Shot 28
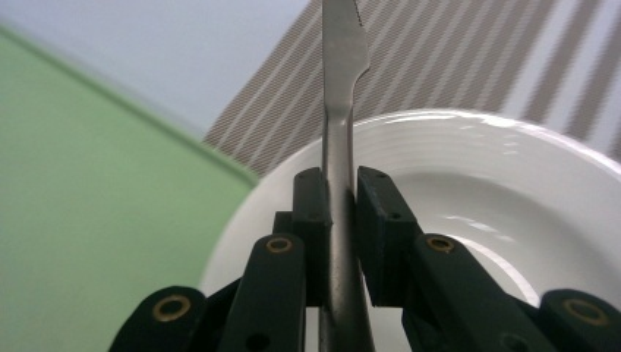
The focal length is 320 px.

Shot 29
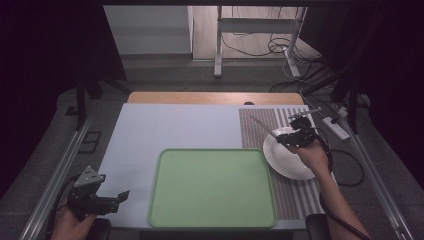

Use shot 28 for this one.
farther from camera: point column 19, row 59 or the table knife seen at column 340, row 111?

point column 19, row 59

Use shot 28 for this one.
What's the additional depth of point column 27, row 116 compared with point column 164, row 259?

5.4 centimetres

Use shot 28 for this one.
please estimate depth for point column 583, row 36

19.2 centimetres

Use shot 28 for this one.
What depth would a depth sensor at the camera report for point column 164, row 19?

25.2 centimetres

